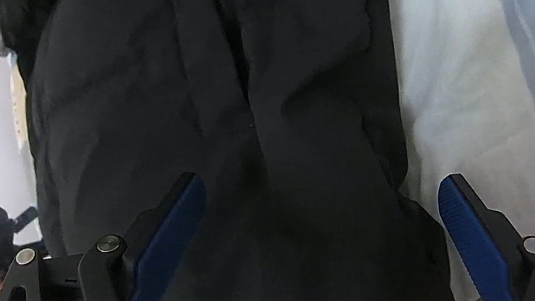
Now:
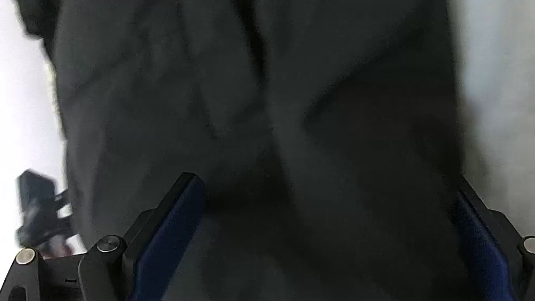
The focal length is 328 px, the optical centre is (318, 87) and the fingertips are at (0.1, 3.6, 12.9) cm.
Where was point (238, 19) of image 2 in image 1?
[226, 42]
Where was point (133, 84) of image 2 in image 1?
[128, 93]
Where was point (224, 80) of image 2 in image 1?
[217, 92]
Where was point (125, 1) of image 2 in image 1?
[124, 20]
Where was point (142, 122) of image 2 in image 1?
[136, 127]
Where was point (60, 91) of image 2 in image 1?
[39, 102]
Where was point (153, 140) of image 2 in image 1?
[145, 143]
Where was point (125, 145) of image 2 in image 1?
[116, 146]
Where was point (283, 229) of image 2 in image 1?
[267, 219]
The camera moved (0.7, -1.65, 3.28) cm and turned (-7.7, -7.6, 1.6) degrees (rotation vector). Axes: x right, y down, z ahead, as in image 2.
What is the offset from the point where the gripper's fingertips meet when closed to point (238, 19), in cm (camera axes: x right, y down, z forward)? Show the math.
Same point in image 1: (226, 42)
Lens distortion: small
Without the rotation = (226, 42) rotated by (7.7, 7.6, -1.6) degrees = (268, 0)
Parallax in x = 268 − 238 = 30 px
Pixels from centre = 268 − 318 = -50 px
Depth = (focal length × move right − pixels from centre × move ahead) / parallax = (328 × 0.7 − (-50) × 3.28) / 30 = (229.6 − (-164)) / 30 = 393.6 / 30 = 13.1 cm
Right of the camera = (x − centre x) × depth / focal length = (238 − 318) × 13.1 / 328 = -3.2 cm
Down from the camera = (y − centre y) × depth / focal length = (19 − 87) × 13.1 / 328 = -2.7 cm
From the fingertips = (right, down, depth) − fingertips = (-3.2, -2.7, 13.1) − (0.1, 3.6, 12.9) = (-3.3, -6.3, 0.2) cm
Between the fingers? no
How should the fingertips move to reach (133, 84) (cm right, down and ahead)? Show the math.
Same point in image 1: (128, 93)
Lens distortion: too large to triangulate
Depth by eye ≈ 15.4 cm
Right of the camera ≈ -9.8 cm
Down from the camera ≈ -0.1 cm
From the fingertips = (right, down, depth) − fingertips = (-9.8, -0.1, 15.4) − (0.1, 3.6, 12.9) = (-9.9, -3.7, 2.5) cm
Between the fingers? no
